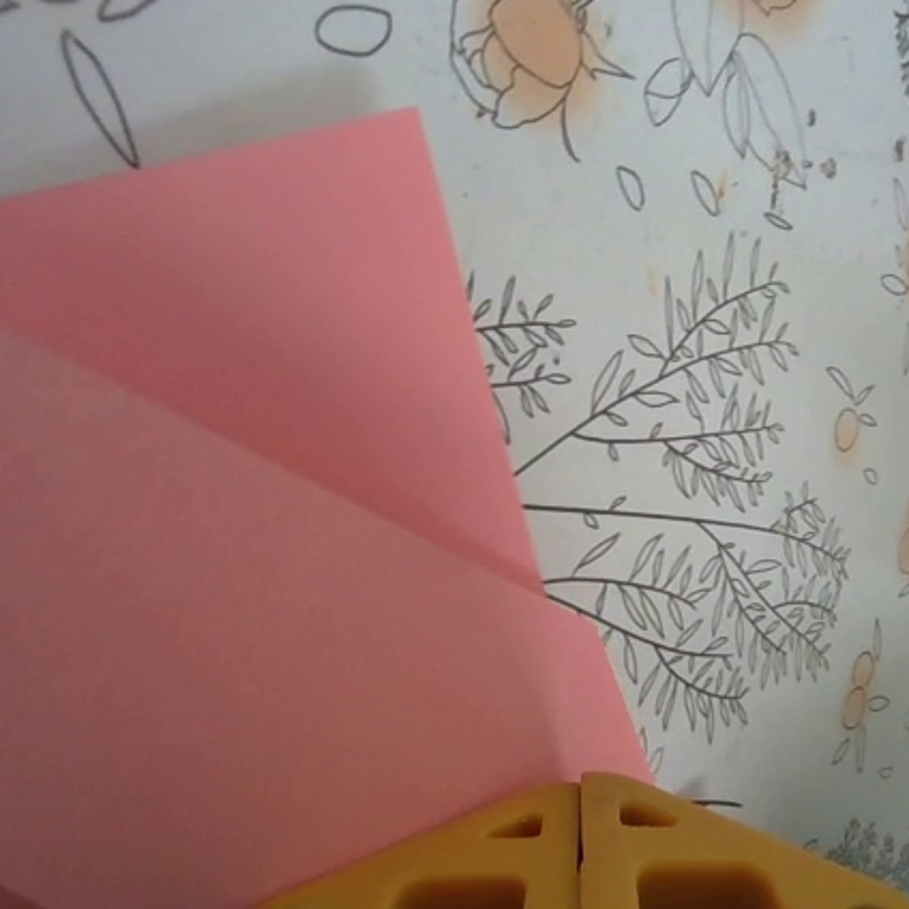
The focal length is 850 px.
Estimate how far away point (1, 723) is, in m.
0.061
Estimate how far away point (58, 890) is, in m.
0.064
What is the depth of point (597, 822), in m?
0.078
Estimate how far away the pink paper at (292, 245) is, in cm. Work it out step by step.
Actual span ~ 3.1 cm
Edges: (204, 426), (351, 125)
Apparent span = sqrt((351 - 204)**2 + (426 - 125)**2) = 335 px
Depth = focal length * actual span / apparent span = 850 * 3.1 / 335 = 7.9 cm
